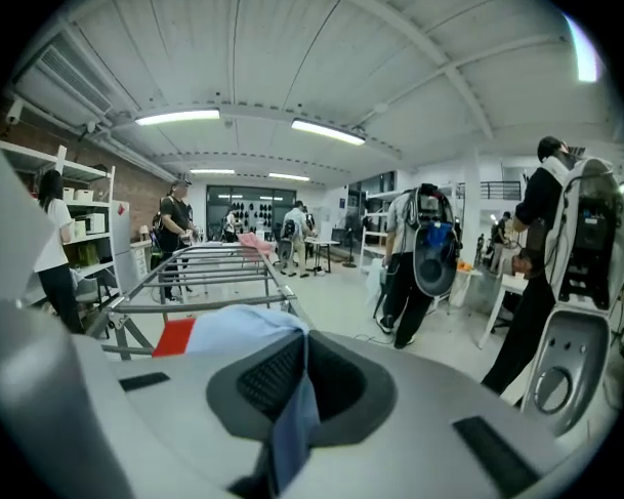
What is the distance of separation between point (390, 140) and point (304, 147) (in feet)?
6.08

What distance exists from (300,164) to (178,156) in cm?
333.4

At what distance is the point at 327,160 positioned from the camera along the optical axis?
12.724 feet

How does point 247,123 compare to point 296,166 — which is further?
point 296,166

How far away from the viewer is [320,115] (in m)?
2.05

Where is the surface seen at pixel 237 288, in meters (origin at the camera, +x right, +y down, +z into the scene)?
(-1.282, 0.662, 2.438)

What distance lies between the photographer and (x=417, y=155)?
2668 millimetres

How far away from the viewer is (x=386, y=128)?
217.6cm

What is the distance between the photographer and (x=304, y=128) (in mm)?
1926

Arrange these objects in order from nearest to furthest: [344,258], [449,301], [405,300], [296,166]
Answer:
[405,300]
[449,301]
[296,166]
[344,258]

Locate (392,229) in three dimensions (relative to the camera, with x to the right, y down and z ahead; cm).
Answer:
(71.2, -18.4, 126.9)

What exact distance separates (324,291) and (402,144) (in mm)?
3323

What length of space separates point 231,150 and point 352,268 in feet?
14.38

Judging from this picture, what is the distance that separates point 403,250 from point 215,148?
4.24 m

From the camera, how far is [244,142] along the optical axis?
9.456 feet

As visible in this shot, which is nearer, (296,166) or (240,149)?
(240,149)

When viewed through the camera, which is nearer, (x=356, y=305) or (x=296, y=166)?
(x=356, y=305)

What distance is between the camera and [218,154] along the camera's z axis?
10.712ft

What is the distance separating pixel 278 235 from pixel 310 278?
4.642 ft

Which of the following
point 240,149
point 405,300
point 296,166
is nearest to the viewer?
point 405,300

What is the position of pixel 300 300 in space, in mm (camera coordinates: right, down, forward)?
(-165, 752, 2185)

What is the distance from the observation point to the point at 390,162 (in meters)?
3.26

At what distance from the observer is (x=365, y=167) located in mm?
4066
